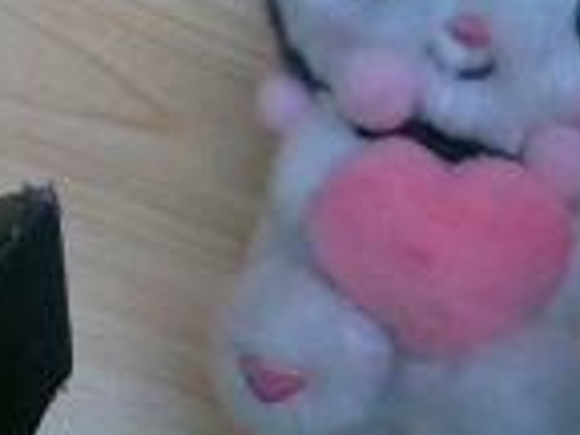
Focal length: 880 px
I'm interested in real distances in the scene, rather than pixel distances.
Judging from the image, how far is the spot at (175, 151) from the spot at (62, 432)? Roughly 52 millimetres
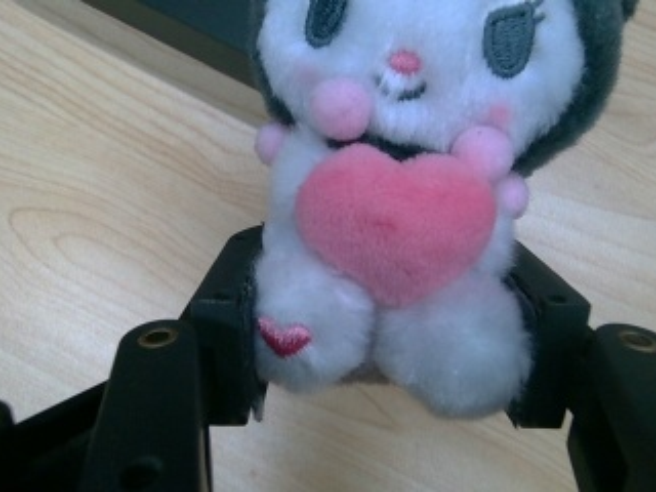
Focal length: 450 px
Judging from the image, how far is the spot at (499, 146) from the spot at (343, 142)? Roughly 23 millimetres
